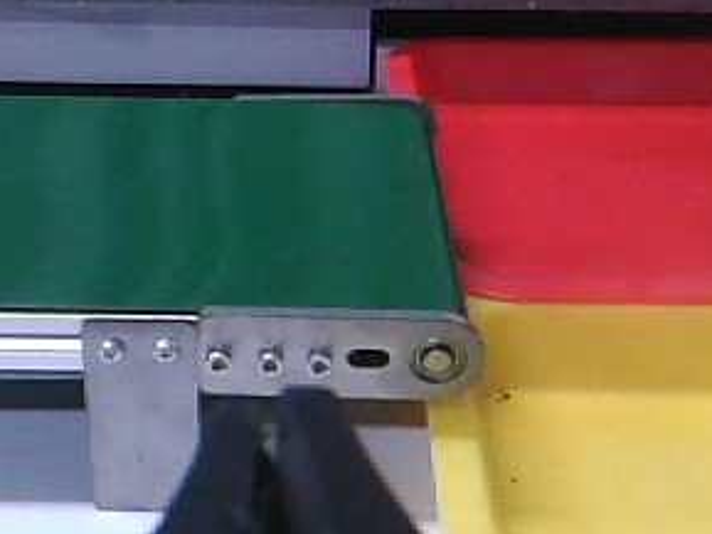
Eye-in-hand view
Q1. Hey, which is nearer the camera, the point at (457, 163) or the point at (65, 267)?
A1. the point at (65, 267)

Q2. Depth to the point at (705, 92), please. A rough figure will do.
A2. ~632 millimeters

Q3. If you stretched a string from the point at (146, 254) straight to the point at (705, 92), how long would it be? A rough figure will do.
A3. ~368 millimeters

